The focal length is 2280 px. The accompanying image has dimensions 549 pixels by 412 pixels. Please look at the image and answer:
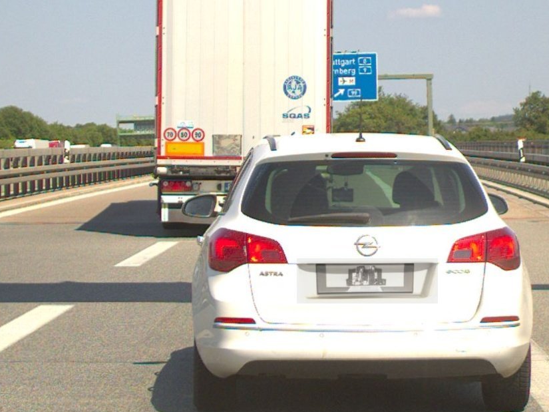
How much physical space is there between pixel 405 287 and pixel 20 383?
349 cm

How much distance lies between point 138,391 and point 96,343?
2758 millimetres

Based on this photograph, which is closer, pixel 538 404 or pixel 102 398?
pixel 538 404

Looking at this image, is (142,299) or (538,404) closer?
(538,404)

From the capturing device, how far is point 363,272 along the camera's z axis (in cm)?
1064

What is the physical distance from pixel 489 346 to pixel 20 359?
505 centimetres

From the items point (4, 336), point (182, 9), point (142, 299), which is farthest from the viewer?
point (182, 9)

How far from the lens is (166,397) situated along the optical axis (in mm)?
12771

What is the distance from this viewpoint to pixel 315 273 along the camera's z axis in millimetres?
10646

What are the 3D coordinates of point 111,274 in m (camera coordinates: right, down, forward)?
(-1.67, 0.70, 23.40)

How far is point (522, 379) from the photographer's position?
419 inches

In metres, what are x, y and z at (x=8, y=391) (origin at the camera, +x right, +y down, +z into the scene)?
(-1.52, 1.05, 13.09)

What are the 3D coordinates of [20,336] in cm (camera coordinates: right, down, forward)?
(-183, 93, 1651)

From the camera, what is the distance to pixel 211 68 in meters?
32.3

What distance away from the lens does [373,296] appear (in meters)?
10.8

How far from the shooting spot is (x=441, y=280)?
10.7m

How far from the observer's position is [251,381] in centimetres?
1070

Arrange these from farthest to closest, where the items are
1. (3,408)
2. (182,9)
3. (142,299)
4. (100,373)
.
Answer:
(182,9)
(142,299)
(100,373)
(3,408)

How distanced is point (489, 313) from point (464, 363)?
0.27m

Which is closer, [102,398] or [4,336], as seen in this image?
[102,398]

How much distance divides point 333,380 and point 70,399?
2686 millimetres

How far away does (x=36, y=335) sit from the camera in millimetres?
16531

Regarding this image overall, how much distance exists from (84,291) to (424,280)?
10668 mm
